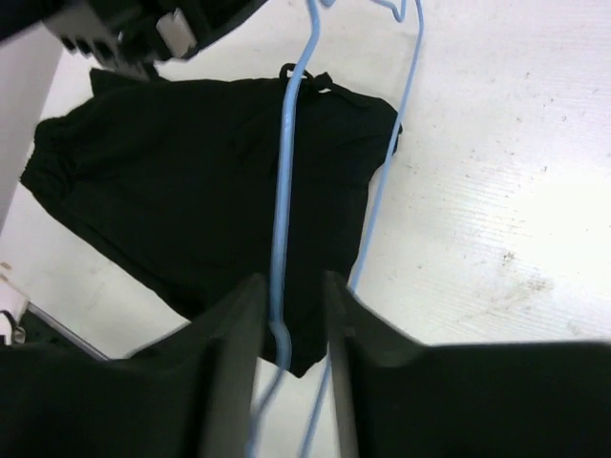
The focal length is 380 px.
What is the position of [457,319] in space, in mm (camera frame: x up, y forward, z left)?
(-75, 321, -129)

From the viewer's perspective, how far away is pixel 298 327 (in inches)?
13.21

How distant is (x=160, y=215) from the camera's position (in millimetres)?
419

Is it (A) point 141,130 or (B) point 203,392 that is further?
(A) point 141,130

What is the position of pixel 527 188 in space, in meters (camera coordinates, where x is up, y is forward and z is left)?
(0.036, 0.313, -0.184)

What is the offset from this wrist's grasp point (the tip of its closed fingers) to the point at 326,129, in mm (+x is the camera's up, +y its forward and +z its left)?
(108, 176, -21)

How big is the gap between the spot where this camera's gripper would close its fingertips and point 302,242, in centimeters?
19.3

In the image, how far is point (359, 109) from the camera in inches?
12.75

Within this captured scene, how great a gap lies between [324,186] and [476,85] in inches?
6.63

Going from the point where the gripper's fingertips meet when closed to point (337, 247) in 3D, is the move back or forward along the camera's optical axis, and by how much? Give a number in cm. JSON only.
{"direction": "forward", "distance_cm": 19.0}

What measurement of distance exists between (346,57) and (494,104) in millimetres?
158

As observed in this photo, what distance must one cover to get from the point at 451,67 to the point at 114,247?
41.0 centimetres

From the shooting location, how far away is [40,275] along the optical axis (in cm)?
55.9

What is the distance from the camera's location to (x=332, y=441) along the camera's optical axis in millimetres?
348

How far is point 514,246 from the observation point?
1.022ft

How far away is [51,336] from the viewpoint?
520 mm

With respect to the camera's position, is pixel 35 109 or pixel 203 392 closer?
pixel 203 392

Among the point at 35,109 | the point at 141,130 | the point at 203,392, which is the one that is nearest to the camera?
the point at 203,392

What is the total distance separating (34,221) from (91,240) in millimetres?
200

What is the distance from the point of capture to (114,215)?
44.2 centimetres

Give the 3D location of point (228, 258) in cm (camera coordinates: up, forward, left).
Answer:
(-2.6, 37.0, 7.7)

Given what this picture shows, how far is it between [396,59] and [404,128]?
0.242 feet

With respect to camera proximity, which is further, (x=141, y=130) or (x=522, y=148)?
(x=141, y=130)

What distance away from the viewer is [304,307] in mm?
336

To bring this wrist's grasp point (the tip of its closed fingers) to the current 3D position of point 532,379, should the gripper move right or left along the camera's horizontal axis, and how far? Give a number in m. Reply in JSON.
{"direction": "right", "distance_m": 0.024}

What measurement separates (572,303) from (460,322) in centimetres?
8.4

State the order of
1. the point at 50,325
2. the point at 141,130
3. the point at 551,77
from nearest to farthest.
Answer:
the point at 551,77, the point at 141,130, the point at 50,325
